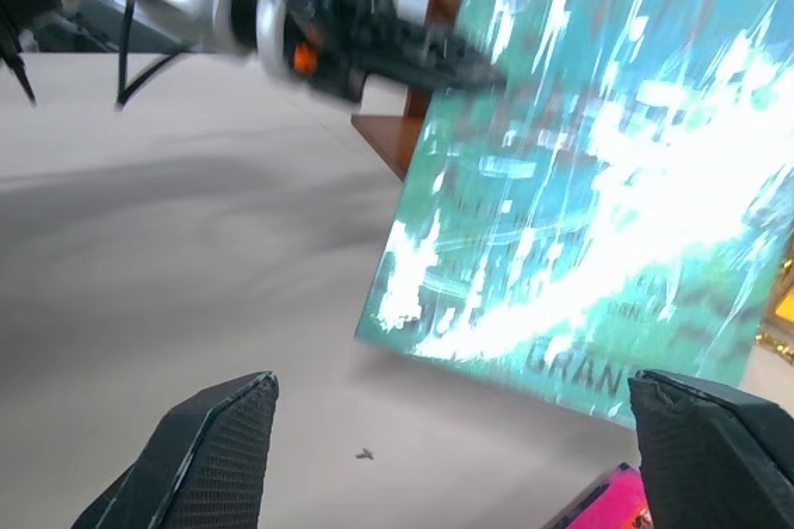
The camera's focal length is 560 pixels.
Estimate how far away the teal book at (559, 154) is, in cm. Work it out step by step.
Physical size ≈ 16.0 cm
Edges: (428, 112), (789, 229)
Size in the image = √((789 − 428)² + (229 − 112)²) = 379 px
Distance = focal length × physical size / size in the image = 560 × 16.0 / 379 = 23.6 cm
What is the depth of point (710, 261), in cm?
23.0
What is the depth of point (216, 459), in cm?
7.4
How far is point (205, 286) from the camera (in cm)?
32.8
